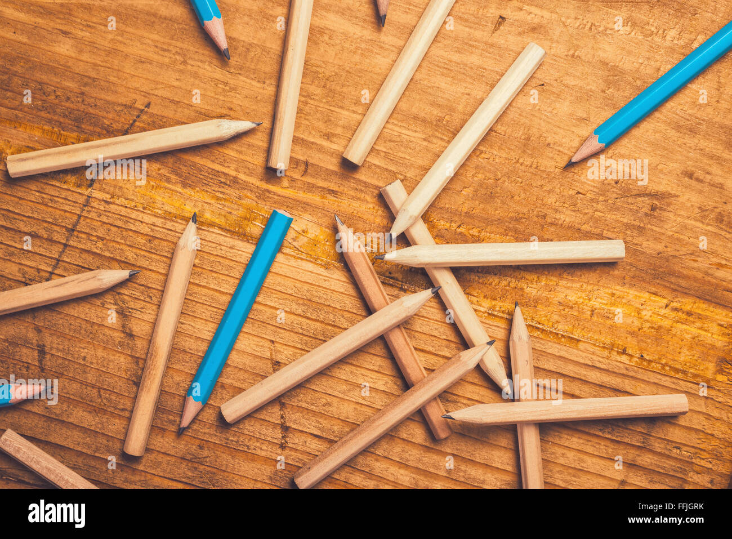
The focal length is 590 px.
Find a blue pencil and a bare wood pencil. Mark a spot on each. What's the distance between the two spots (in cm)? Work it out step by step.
Blue pencil: at (235, 315), depth: about 20.2 cm
Bare wood pencil: at (126, 146), depth: about 20.1 cm
Difference across the image: about 6.9 cm
Depth difference = 20.2 - 20.1 = 0.1 cm
Total distance = sqrt(difference across the image^2 + depth difference^2) = sqrt(6.9^2 + 0.1^2) = 6.9 cm
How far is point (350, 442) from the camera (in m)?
0.20
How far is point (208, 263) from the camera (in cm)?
20.6
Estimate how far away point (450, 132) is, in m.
0.21
